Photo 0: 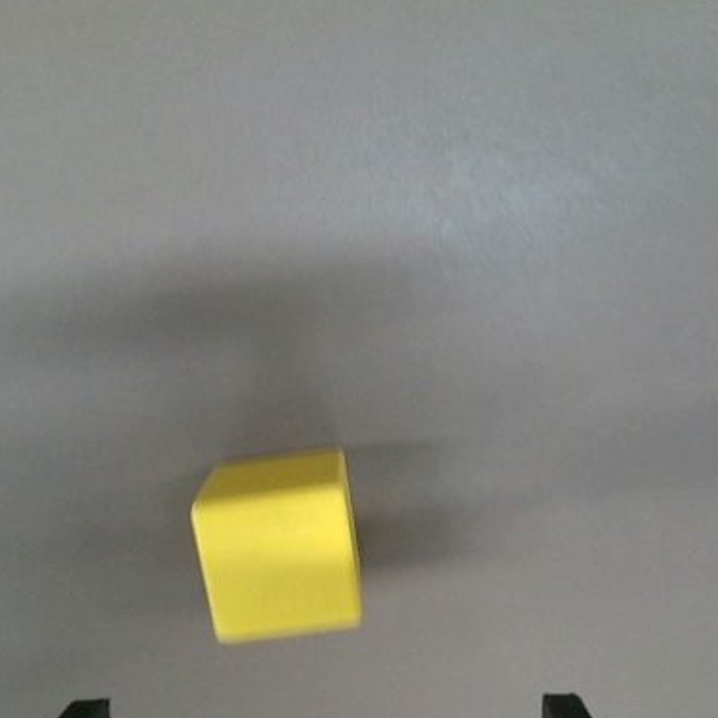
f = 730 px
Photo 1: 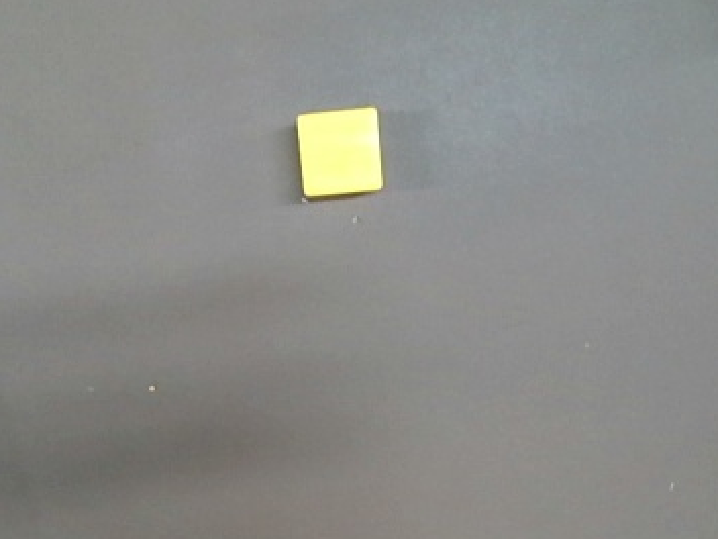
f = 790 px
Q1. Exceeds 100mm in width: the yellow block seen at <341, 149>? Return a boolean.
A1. False

